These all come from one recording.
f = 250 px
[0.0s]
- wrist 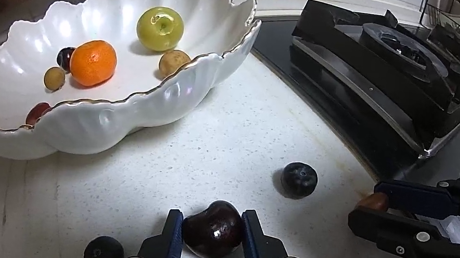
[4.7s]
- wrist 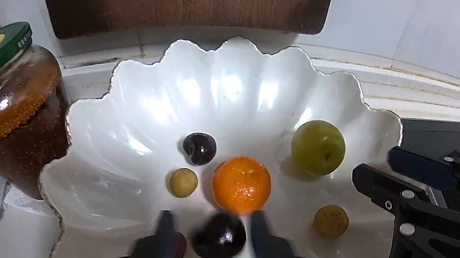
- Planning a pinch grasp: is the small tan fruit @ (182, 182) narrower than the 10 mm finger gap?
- nope
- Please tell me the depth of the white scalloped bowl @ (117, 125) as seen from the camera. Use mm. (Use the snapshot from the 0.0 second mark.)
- Estimated at 118 mm.
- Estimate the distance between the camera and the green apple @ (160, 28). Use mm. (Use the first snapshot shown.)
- Roughly 216 mm.
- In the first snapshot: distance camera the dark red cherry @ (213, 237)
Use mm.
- Roughly 107 mm.
